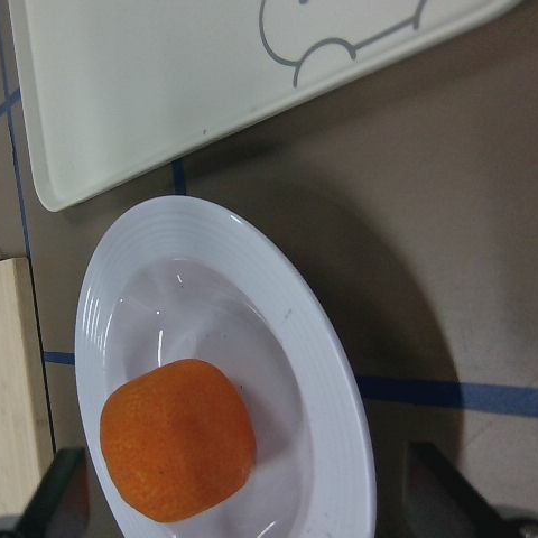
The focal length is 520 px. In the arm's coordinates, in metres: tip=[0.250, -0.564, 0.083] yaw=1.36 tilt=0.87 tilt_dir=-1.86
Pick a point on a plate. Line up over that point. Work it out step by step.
Plate: pixel (335, 381)
Where the gripper would land: (334, 420)
Offset right in the image ≈ 0.003 m
Offset up in the image ≈ 0.015 m
Image right, in the arm's axes = (cos(yaw), sin(yaw)) = (cos(1.36), sin(1.36)) = (0.209, 0.978)
Image up, in the arm's axes = (-sin(yaw), cos(yaw)) = (-0.978, 0.209)
Move = offset right × image right + offset up × image up = 0.003 × (0.209, 0.978) + 0.015 × (-0.978, 0.209) = (-0.014, 0.006) m
Target = tip + move = (0.250, -0.564) + (-0.014, 0.006) = (0.236, -0.558) m
Distance to move = √((-0.014)² + 0.006²) = 0.015 m
Lined up before the move (within 0.02 m)? 0.015 < 0.02, so yes
